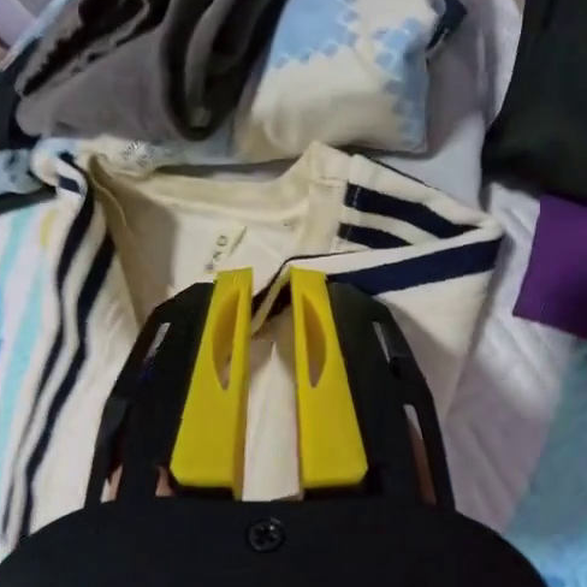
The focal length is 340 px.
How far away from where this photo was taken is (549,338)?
0.134m

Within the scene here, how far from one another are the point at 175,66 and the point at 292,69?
0.178ft

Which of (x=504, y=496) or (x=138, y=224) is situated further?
(x=138, y=224)

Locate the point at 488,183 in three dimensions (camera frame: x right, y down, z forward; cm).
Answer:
(10.1, -5.5, 15.3)

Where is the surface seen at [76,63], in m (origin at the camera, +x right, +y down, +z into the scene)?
(-0.141, -0.150, 0.163)

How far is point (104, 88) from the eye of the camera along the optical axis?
0.491 ft

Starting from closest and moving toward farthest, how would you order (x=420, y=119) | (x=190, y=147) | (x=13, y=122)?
(x=420, y=119), (x=190, y=147), (x=13, y=122)

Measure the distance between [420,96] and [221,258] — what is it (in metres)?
0.149

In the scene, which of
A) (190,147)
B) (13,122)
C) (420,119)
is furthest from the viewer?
(13,122)

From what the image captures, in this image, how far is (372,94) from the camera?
0.406ft

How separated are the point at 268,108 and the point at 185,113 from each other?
0.130ft

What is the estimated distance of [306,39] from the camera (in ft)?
0.434

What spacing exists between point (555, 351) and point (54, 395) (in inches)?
14.08

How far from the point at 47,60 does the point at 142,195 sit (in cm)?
12.9

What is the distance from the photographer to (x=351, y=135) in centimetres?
14.8

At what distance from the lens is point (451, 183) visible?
0.497 feet

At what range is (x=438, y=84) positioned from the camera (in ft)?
0.508

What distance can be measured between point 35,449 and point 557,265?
1.373ft

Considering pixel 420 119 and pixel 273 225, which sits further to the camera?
pixel 273 225

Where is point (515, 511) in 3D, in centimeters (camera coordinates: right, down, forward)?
(11.1, 10.8, 12.9)

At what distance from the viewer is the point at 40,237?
0.319 metres

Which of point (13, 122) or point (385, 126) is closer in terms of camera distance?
point (385, 126)

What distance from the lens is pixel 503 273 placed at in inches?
5.83
